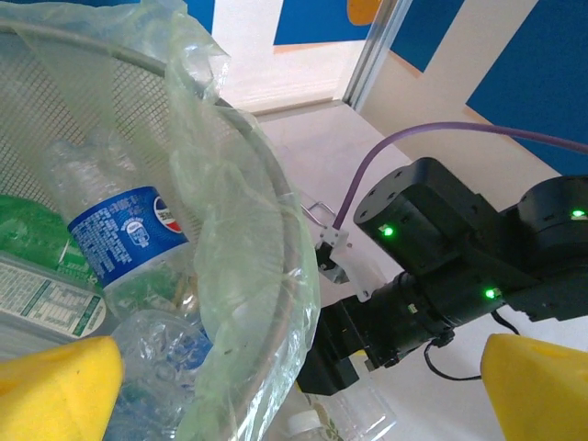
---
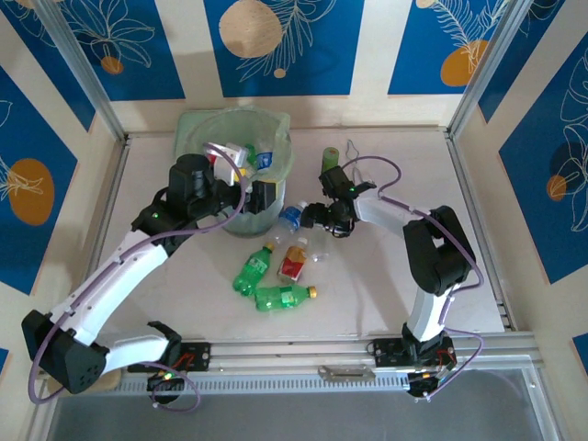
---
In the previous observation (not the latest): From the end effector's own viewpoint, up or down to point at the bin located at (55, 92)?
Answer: Up.
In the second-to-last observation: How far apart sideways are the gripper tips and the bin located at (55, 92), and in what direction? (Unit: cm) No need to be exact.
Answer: 15 centimeters to the left.
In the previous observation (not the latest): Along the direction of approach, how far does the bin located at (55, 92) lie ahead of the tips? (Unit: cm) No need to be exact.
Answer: Approx. 16 centimeters.
